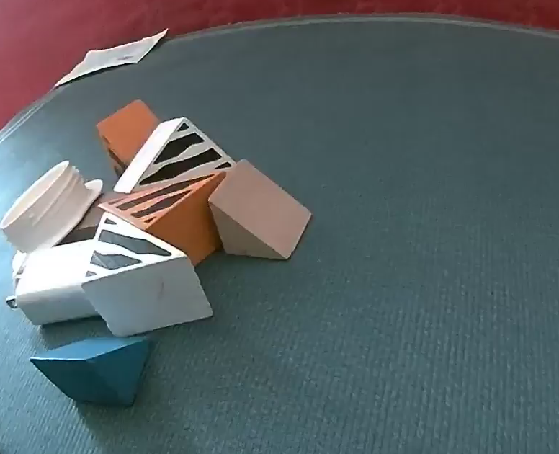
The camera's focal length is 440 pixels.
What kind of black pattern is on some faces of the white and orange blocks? Stripes
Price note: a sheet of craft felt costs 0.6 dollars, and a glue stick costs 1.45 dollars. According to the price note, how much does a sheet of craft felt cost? A sheet of craft felt costs 0.6 dollars.
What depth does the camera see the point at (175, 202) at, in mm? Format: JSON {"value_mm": 163}
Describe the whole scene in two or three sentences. A loose pile of wedge-shaped blocks in white, orange, tan and blue sits on a dull blue-green surface with a curved edge. A white ridged, round object rests at the left of the pile, and a pale scrap lies near the edge of the surface. Something red is visible beyond it.
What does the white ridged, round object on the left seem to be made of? Plastic
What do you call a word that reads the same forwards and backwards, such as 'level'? A palindrome
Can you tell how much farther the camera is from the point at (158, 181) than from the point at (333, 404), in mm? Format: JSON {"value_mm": 69}
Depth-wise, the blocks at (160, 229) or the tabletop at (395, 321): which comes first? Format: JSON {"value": "tabletop"}
